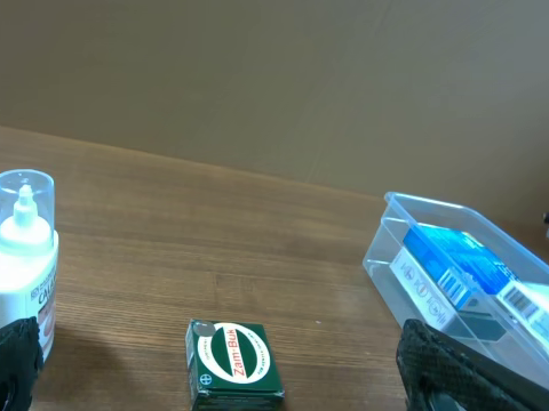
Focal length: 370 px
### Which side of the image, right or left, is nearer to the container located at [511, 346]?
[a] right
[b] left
a

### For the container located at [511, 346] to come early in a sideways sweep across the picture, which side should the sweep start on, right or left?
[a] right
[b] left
a

